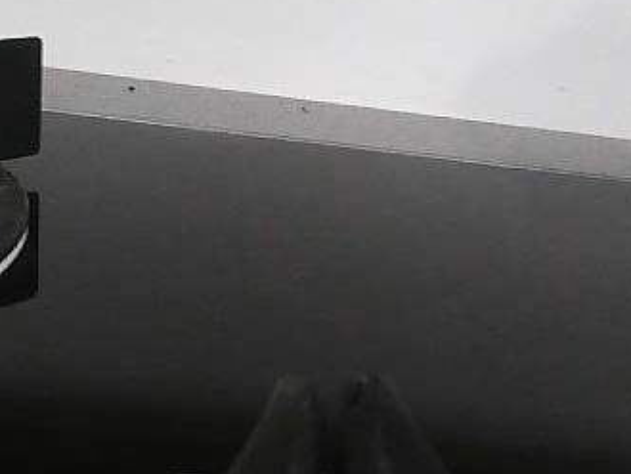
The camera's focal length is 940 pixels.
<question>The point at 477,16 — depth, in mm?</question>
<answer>545 mm</answer>
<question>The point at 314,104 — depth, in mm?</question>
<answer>562 mm</answer>
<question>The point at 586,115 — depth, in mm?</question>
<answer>571 mm</answer>
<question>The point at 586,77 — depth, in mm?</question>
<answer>560 mm</answer>
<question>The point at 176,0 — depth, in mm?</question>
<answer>542 mm</answer>
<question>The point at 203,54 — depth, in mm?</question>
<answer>555 mm</answer>
